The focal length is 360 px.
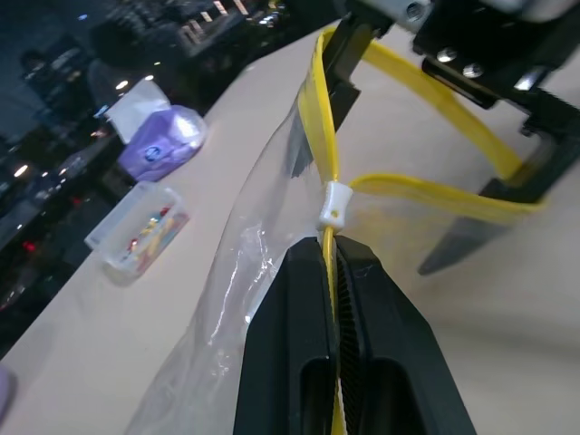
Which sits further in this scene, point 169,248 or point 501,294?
point 169,248

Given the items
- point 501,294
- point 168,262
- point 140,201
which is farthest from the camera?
point 140,201

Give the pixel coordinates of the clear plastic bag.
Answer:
(246,273)

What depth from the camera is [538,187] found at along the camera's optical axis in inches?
5.21

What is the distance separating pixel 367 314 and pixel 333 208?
3.7cm

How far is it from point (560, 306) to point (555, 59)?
0.091 m

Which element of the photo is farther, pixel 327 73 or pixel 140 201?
pixel 140 201

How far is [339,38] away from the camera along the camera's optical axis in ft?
0.446

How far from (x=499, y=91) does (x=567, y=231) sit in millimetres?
74

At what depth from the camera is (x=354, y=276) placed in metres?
0.074

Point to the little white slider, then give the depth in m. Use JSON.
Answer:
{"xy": [333, 205], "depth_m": 0.097}

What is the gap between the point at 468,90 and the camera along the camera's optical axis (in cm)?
13.9

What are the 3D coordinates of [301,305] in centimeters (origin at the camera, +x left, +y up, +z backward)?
(-0.2, -1.6, -6.8)

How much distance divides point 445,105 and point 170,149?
1.530ft

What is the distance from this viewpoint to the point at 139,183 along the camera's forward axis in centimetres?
53.7

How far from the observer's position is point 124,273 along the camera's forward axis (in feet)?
1.326

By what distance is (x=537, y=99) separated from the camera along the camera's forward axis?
0.123m

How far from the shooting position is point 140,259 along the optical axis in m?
0.383

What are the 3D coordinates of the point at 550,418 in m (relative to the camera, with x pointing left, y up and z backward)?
(-0.085, -0.065, -0.120)
